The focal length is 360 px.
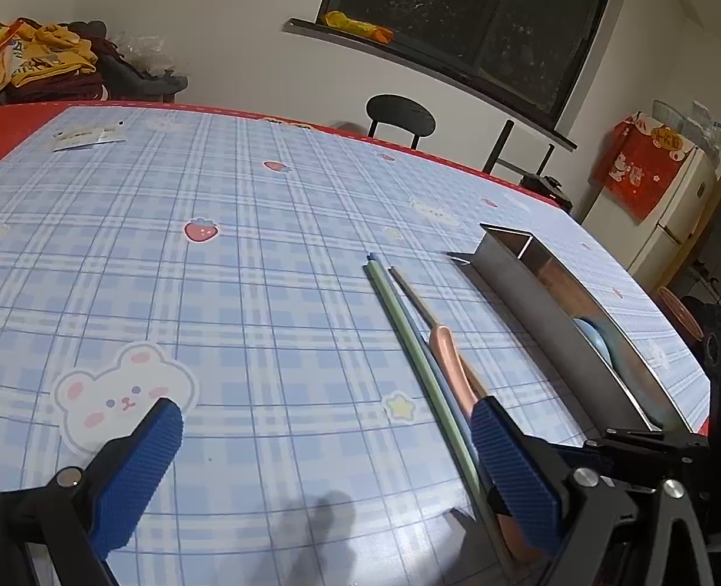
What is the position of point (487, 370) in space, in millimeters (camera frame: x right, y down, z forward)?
(87, 51, 232)

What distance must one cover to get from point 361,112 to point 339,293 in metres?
1.22

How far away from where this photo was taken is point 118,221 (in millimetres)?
212

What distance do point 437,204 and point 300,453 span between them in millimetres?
370

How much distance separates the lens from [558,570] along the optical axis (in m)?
0.04

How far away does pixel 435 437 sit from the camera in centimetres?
17.6

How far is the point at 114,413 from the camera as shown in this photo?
0.397 ft

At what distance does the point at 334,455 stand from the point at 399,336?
0.315 feet

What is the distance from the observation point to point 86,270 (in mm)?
170

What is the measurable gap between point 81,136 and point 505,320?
18.49 inches

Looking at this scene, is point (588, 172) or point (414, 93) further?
point (588, 172)

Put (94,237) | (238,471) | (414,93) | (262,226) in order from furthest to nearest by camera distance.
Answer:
1. (414,93)
2. (262,226)
3. (94,237)
4. (238,471)

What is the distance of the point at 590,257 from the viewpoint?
0.59 m

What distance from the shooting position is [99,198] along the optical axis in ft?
0.73

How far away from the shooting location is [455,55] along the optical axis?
4.235 feet

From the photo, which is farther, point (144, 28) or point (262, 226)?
point (144, 28)

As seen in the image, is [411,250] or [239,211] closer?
[239,211]

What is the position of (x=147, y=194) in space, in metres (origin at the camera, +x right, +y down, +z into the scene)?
(-0.169, -0.081, 0.248)

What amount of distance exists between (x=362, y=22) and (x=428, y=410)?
4.312 ft

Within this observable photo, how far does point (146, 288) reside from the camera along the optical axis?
17.9cm

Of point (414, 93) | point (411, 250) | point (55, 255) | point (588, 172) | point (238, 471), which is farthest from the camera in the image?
point (588, 172)

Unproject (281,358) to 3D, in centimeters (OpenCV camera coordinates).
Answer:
(-4.0, 3.3, 18.1)

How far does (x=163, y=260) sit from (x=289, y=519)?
0.546ft
